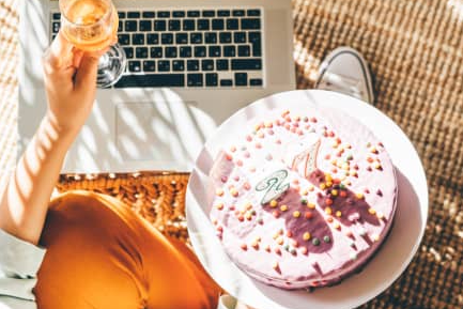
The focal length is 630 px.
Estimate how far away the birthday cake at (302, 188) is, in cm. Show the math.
Edge pixels: (210, 202), (396, 201)
True size ≈ 26.9 cm
Apparent size = sqrt((396 - 210)^2 + (202 - 201)^2) = 186 px
Depth = focal length * true size / apparent size = 630 * 26.9 / 186 = 91.1 cm
